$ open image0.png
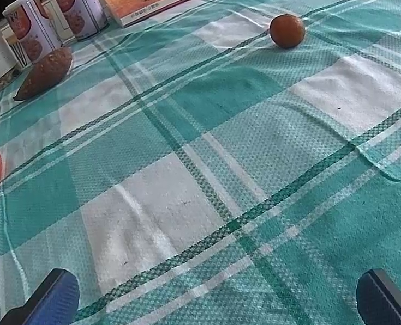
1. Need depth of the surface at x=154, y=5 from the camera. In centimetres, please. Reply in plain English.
46.9 centimetres, roughly.
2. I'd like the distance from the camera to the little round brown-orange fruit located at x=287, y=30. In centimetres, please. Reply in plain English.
About 27.5 centimetres.
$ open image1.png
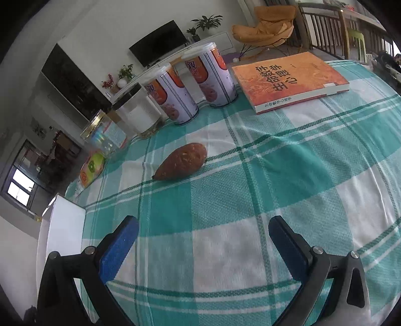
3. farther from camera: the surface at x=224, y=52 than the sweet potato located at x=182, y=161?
yes
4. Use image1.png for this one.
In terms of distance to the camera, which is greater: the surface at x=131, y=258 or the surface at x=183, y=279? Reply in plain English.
The surface at x=131, y=258 is the more distant one.
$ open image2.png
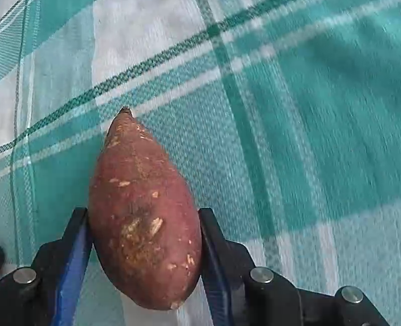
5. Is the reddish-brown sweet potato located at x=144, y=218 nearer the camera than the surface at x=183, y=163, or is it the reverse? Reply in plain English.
That would be the reddish-brown sweet potato located at x=144, y=218.
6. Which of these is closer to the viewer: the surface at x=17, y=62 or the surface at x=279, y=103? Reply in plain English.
The surface at x=279, y=103, it seems.
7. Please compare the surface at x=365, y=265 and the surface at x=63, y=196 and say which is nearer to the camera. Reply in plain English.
The surface at x=365, y=265 is closer to the camera.
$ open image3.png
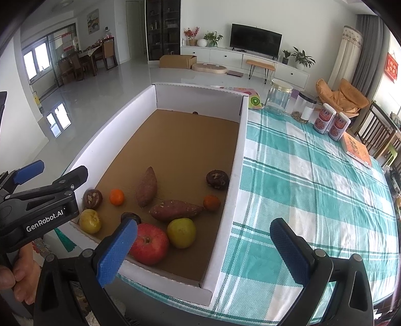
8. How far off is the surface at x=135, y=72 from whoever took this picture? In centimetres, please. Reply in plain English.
Maybe 260.0 centimetres.
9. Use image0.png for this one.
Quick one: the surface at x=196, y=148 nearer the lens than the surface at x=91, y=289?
no
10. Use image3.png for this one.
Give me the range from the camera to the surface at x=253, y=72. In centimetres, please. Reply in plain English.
Somewhere near 230.3 centimetres.
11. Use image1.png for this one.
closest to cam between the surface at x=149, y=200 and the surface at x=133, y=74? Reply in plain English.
Pretty sure it's the surface at x=149, y=200.
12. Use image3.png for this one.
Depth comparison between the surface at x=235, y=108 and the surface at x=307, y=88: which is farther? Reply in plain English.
I'd go with the surface at x=307, y=88.
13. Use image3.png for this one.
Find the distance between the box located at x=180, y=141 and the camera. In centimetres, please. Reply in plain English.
It's roughly 41.6 centimetres from the lens.
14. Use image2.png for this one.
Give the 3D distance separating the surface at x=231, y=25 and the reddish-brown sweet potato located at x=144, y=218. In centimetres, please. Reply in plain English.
roughly 8.6 centimetres
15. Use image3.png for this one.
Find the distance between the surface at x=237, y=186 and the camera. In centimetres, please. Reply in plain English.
I'd say 21.9 centimetres.
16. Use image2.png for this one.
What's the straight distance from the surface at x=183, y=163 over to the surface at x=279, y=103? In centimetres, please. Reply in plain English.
4.5 centimetres or so.
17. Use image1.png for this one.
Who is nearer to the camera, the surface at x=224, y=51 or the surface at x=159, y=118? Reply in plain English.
The nearer one is the surface at x=159, y=118.
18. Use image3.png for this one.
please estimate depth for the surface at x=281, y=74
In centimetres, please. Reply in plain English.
Roughly 213.7 centimetres from the viewpoint.
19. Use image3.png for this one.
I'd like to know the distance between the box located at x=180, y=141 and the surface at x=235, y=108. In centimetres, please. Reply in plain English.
I get 19.6 centimetres.
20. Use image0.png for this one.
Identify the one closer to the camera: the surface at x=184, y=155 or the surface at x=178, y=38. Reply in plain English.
The surface at x=184, y=155 sits closer.
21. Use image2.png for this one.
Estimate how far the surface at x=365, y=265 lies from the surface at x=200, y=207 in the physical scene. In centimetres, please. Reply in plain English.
They're about 6.5 centimetres apart.
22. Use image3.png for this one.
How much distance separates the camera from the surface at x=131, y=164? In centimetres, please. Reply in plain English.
Its depth is about 35.7 centimetres.
